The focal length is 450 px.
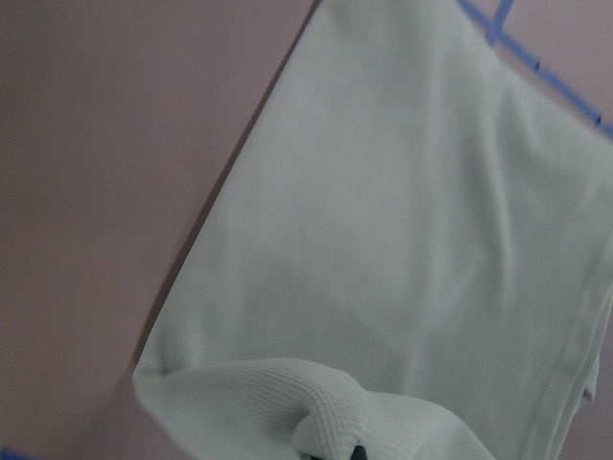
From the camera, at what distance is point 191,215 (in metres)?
0.275

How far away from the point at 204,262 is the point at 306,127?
109mm

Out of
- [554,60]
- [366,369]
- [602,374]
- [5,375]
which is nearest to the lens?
[5,375]

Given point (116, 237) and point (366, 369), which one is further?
point (366, 369)

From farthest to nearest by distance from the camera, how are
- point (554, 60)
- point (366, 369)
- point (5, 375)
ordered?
point (554, 60), point (366, 369), point (5, 375)

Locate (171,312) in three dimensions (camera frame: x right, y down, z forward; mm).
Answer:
(-82, 49, 272)

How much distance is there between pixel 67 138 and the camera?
254mm

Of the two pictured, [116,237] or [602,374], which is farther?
[602,374]

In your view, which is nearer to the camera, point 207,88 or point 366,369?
point 207,88

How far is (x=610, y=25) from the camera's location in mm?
377

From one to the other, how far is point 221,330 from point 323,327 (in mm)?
68

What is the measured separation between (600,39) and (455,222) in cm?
21.2

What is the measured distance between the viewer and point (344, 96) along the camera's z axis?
0.301m

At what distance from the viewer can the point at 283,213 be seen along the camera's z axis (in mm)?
290

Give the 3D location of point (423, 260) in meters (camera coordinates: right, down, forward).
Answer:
(0.085, 0.020, 0.325)

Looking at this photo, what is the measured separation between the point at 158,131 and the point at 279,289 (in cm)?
12.3

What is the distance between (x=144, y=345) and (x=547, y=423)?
32.3cm

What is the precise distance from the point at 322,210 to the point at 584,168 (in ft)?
0.771

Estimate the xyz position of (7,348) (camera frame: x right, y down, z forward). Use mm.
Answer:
(-165, 64, 245)

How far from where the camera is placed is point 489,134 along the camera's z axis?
1.118 ft

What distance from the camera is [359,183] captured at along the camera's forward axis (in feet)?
1.005

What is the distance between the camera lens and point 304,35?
29.5cm

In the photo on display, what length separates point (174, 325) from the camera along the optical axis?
27.2 centimetres
